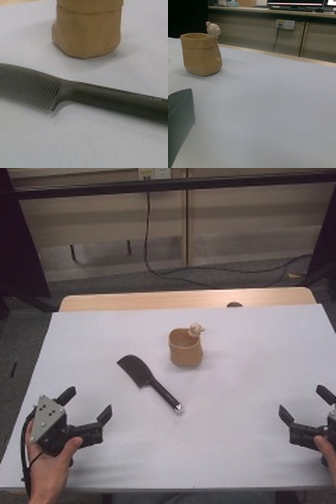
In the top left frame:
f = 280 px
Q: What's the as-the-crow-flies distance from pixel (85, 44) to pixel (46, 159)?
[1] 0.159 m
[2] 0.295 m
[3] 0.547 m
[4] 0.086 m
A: 1
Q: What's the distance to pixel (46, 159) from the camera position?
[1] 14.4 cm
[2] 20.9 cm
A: 2
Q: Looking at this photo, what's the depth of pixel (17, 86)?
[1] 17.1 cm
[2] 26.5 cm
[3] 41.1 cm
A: 2
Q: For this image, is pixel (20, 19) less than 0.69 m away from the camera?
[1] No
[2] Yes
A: 2
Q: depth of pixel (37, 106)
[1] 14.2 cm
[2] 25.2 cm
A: 2
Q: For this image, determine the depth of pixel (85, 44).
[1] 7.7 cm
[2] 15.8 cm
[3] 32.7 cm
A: 3
